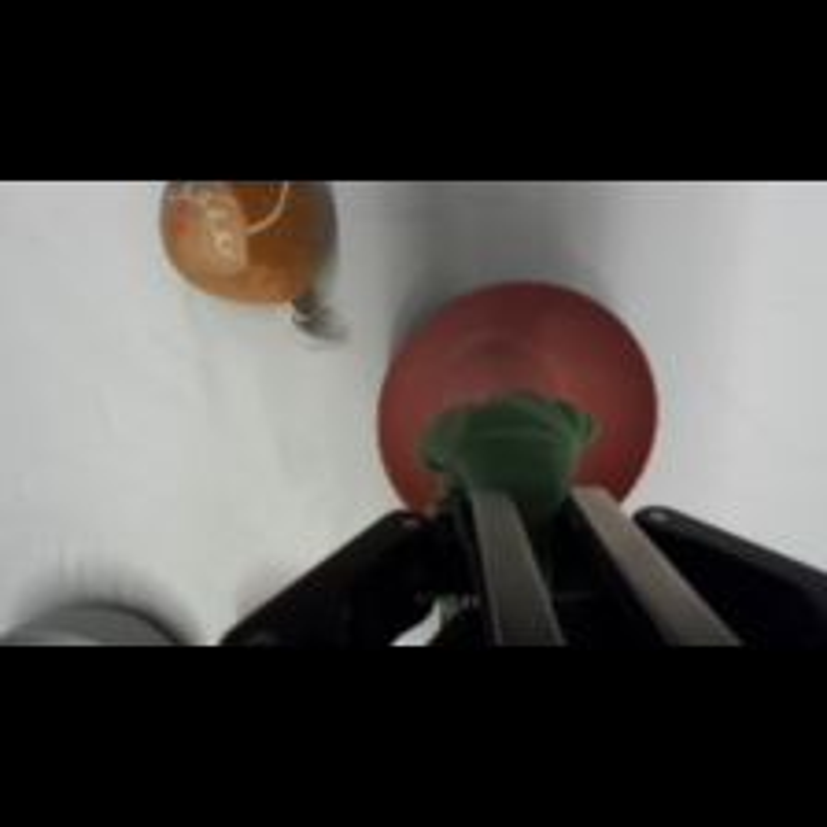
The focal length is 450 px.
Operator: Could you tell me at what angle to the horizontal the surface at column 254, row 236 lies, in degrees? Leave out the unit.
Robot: 23
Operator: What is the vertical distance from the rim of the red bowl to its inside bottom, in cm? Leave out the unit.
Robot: 5
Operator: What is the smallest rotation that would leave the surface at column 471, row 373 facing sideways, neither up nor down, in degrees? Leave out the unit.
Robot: 88
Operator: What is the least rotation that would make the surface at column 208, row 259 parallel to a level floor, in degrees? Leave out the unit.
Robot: 32
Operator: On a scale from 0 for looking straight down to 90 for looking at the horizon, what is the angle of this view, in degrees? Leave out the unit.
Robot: 12
